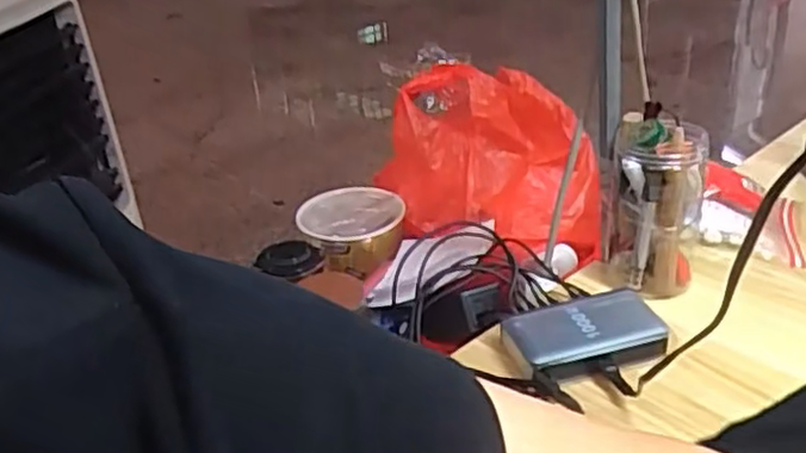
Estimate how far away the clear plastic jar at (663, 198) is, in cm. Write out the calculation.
Edges: (668, 119), (646, 297)
Real size ≈ 17.1 cm
Apparent size = √((668 − 646)² + (297 − 119)²) = 179 px
Focal length ≈ 780 px
Distance = focal length × real size ÷ apparent size = 780 × 17.1 ÷ 179 = 74.5 cm
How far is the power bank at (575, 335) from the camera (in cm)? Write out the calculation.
Edges: (510, 355), (660, 318)
Real size ≈ 13.2 cm
Apparent size = √((660 − 510)² + (355 − 318)²) = 154 px
Distance = focal length × real size ÷ apparent size = 780 × 13.2 ÷ 154 = 66.9 cm
